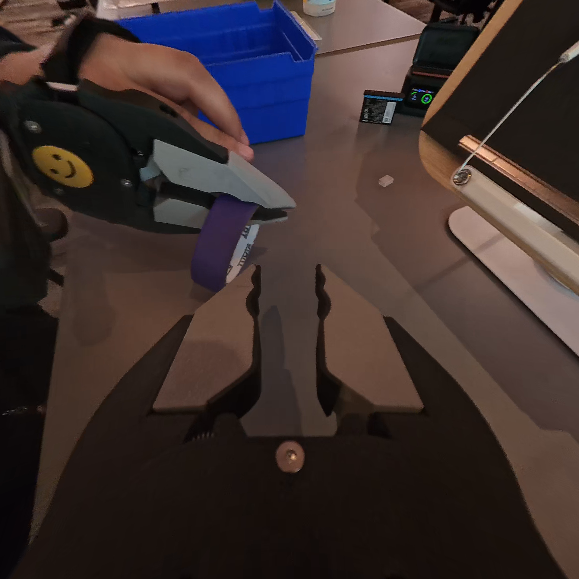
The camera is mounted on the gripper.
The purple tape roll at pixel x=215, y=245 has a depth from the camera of 17 cm.
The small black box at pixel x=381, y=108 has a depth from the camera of 36 cm.
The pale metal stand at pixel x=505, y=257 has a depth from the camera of 25 cm.
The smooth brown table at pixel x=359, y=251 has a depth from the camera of 27 cm.
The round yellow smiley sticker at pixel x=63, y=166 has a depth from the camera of 14 cm.
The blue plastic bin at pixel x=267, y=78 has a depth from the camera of 29 cm.
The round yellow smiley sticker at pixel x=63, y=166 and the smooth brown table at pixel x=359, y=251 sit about 24 cm from each other.
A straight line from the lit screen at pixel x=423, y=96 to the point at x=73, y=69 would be 43 cm long.
